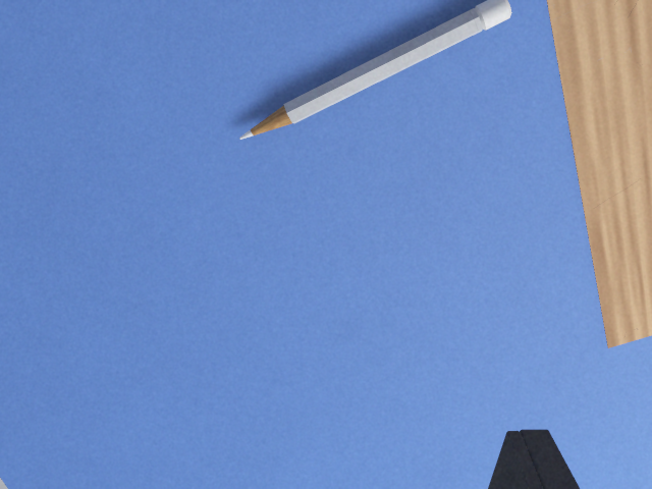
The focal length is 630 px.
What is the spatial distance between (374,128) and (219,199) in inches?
2.68

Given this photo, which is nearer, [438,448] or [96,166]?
[96,166]

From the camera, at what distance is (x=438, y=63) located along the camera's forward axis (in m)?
0.229

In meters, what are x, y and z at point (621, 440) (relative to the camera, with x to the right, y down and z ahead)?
(0.165, 0.110, 0.361)

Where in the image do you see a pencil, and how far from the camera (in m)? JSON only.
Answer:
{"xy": [387, 64], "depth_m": 0.219}

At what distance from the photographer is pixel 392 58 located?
0.218 m

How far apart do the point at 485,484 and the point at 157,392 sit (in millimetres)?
202

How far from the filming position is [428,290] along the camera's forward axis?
0.948 ft

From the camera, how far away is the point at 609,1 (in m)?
0.221

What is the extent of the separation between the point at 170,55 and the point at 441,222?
0.421 feet

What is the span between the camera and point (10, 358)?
0.294 metres

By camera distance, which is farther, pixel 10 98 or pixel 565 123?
pixel 565 123

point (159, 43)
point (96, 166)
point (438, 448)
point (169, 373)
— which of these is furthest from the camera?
point (438, 448)

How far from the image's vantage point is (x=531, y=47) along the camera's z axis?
0.228 meters

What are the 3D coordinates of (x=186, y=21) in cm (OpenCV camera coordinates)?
(-4.8, -7.6, 21.3)

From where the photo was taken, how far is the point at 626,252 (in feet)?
0.932

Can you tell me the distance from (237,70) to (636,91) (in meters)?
0.148

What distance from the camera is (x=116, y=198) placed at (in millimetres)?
249
